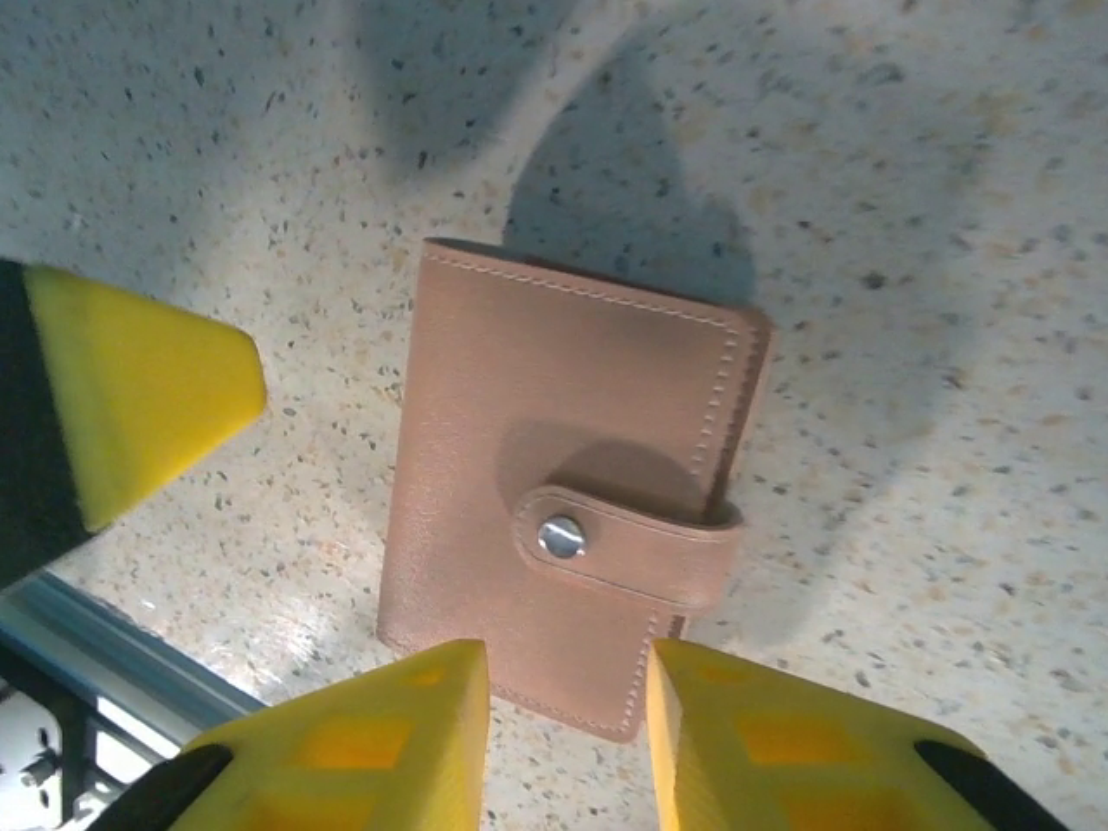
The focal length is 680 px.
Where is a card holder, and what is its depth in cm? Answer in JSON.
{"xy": [572, 450], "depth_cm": 14.0}
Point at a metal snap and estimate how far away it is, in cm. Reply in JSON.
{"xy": [560, 539], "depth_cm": 14.1}
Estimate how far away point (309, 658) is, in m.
0.218
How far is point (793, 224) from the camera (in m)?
0.133
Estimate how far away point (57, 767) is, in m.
0.282
